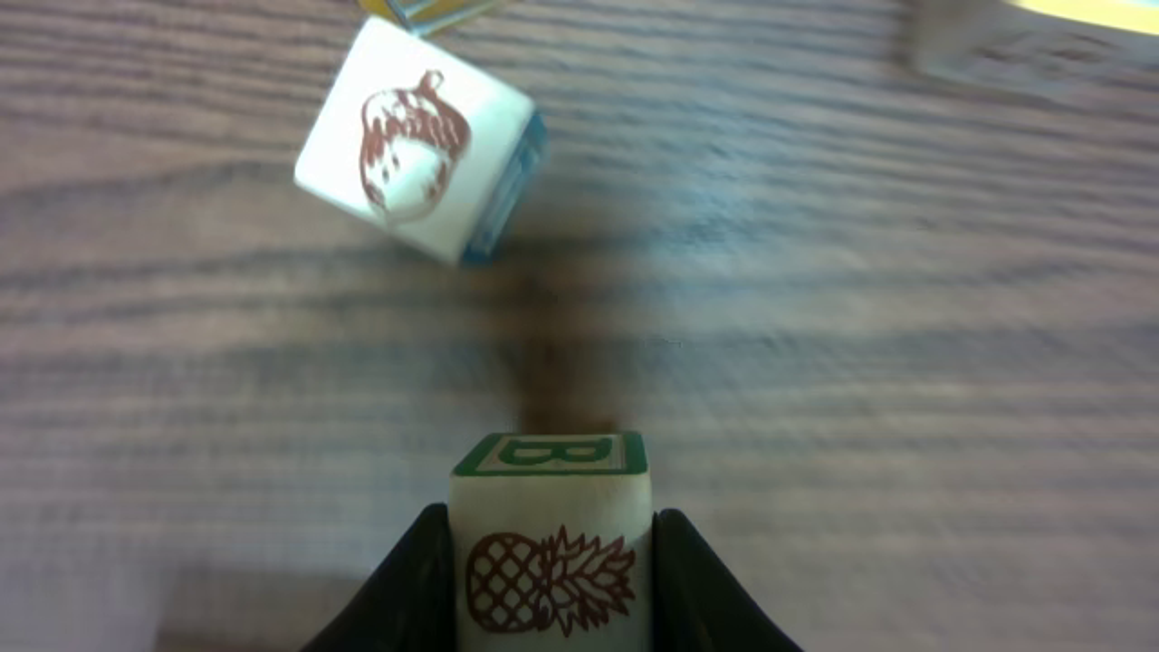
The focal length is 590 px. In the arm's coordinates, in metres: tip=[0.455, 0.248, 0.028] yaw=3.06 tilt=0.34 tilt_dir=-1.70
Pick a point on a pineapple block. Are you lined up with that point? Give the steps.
Pineapple block: at (549, 491)
Spot straight below the gripper: (573, 539)
Error right in the image ≈ -0.003 m
Error up in the image ≈ 0.013 m
Image right, in the arm's axes = (cos(yaw), sin(yaw)) = (cos(3.06), sin(3.06)) = (-0.997, 0.082)
Image up, in the arm's axes = (-sin(yaw), cos(yaw)) = (-0.082, -0.997)
Move = error right × image right + error up × image up = -0.003 × (-0.997, 0.082) + 0.013 × (-0.082, -0.997) = (0.002, -0.013) m
Target = tip + move = (0.455, 0.248) + (0.002, -0.013) = (0.457, 0.235) m
Length of the move = √(0.002² + (-0.013)²) = 0.013 m
Lined up (within 0.02 m)? 0.013 < 0.02, so yes
